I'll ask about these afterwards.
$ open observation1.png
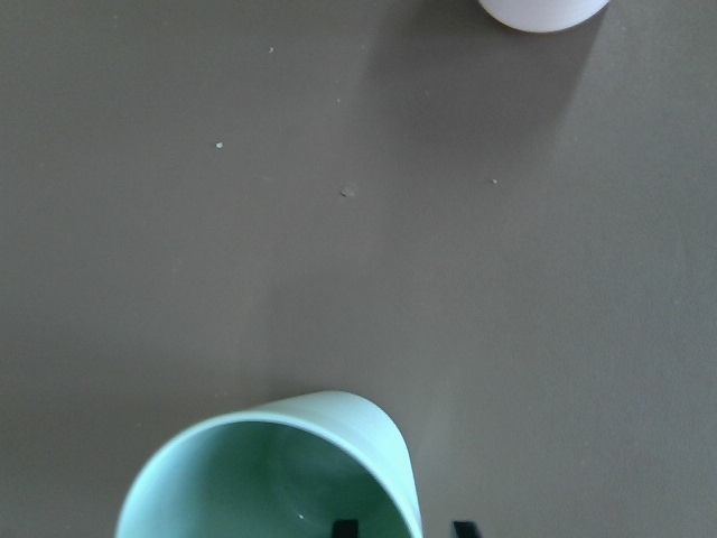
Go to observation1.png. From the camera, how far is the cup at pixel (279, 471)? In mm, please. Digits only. 203
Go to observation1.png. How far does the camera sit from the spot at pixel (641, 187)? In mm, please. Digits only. 188
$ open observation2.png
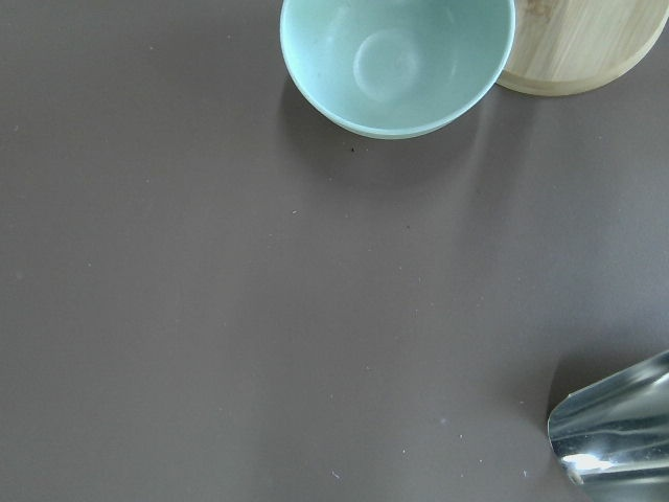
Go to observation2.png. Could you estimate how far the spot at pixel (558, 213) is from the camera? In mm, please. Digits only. 313
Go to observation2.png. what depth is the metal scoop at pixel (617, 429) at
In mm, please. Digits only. 284
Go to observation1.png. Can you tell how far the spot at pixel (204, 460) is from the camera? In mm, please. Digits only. 154
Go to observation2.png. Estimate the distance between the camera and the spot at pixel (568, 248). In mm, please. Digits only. 311
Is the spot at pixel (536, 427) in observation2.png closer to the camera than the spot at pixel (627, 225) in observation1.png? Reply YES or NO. NO
